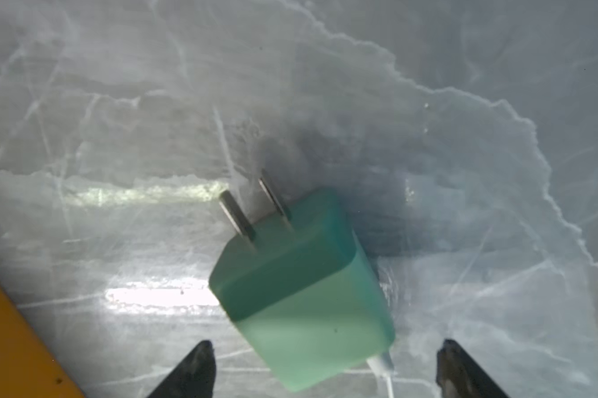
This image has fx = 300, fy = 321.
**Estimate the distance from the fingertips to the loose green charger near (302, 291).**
About 27 mm from the loose green charger near (302, 291).

